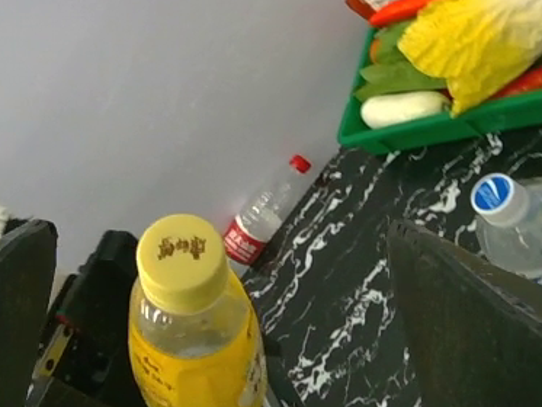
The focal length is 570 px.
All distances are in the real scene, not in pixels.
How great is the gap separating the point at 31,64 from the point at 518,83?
1.909 feet

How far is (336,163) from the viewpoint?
2.807 feet

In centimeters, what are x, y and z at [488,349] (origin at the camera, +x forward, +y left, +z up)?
(9.6, -3.5, -2.3)

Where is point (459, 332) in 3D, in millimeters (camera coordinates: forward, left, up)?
(107, -34, -23)

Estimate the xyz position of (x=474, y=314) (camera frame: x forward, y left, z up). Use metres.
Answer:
(0.100, -0.034, -0.019)

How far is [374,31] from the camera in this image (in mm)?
821

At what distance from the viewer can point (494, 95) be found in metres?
0.598

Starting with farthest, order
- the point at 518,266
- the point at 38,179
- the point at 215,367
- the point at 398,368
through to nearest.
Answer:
the point at 38,179 → the point at 398,368 → the point at 518,266 → the point at 215,367

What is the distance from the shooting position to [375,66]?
0.757 meters

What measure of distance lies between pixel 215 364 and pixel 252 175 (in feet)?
2.139

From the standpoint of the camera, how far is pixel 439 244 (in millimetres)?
121

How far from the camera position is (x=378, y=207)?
0.747 metres

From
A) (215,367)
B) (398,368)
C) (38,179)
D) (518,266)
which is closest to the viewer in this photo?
(215,367)

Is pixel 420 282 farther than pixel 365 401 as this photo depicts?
No

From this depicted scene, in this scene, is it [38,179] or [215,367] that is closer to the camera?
[215,367]

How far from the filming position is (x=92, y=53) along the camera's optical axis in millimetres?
733

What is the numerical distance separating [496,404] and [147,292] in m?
0.138

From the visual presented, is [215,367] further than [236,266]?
No

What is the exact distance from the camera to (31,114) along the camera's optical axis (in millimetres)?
740

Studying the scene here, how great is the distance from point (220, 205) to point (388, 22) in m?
0.367

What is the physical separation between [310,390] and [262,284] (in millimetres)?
202

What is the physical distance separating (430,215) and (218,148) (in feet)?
1.098

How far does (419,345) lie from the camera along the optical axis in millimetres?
129
